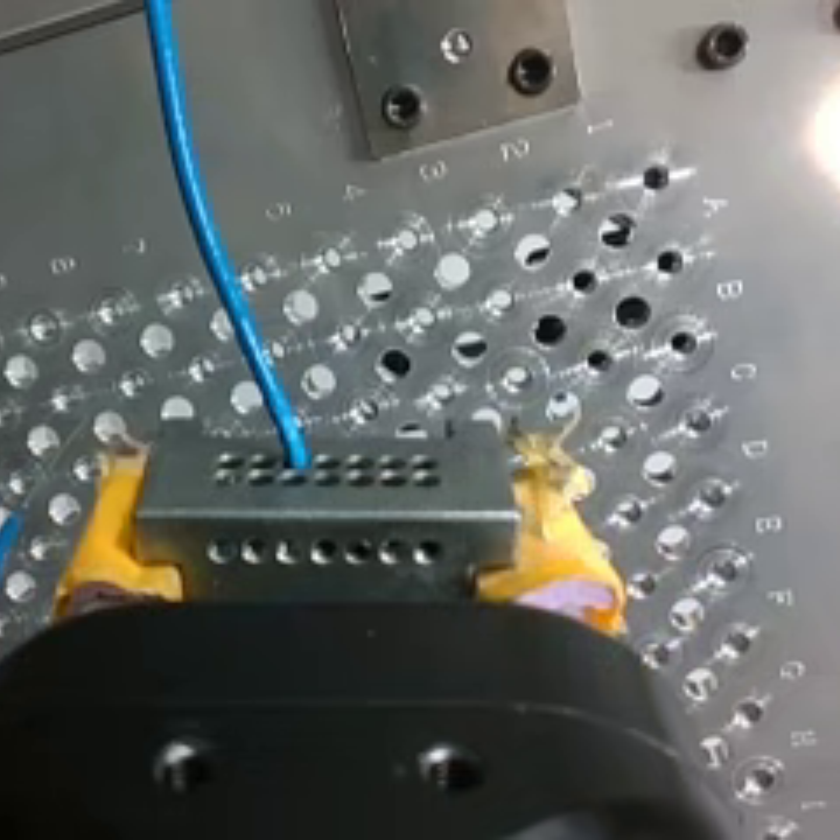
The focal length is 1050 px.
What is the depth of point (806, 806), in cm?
29.8
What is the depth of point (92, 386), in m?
0.30
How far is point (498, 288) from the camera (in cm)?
27.7
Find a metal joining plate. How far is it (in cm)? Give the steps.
Position in the image: (463, 61)
Edges: (355, 80), (568, 37)
Size in the image = sqrt((568 - 355)**2 + (80 - 37)**2) = 217 px
Real size ~ 5.2 cm
Depth = focal length * real size / size in the image = 1050 * 5.2 / 217 = 25.2 cm
